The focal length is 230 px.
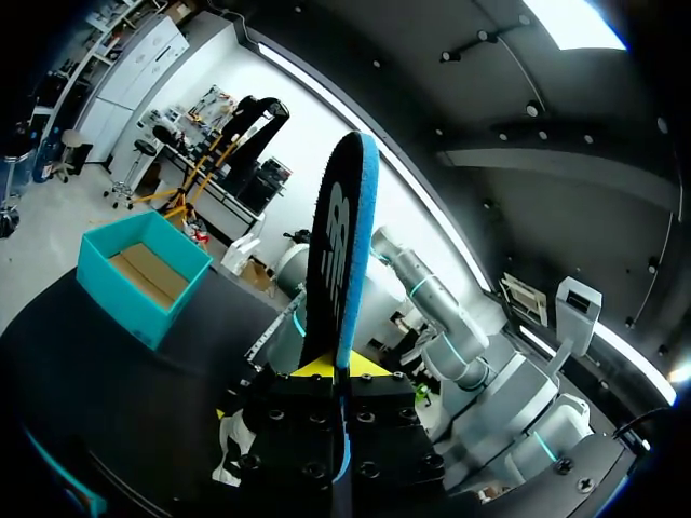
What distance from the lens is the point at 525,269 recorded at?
332.4 cm

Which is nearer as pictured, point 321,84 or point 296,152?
point 321,84

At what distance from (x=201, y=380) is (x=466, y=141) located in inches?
120.89

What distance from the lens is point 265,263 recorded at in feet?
10.55

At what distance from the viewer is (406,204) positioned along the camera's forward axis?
3480 millimetres

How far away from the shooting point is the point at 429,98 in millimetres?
2233

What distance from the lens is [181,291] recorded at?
0.61 meters

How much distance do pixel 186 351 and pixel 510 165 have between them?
270.5 centimetres

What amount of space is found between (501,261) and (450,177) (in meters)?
2.11

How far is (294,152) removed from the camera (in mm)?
2790

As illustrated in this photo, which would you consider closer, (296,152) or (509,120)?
(509,120)

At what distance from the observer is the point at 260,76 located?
228.5 centimetres

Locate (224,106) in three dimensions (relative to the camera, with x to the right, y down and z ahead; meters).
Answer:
(-1.675, -2.221, 2.298)

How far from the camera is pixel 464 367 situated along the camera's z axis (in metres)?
0.52

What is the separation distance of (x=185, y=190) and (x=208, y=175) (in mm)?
520

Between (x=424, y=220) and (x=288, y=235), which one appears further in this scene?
(x=424, y=220)

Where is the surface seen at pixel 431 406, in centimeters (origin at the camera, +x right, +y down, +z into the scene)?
(157.0, 253.8, 329.7)
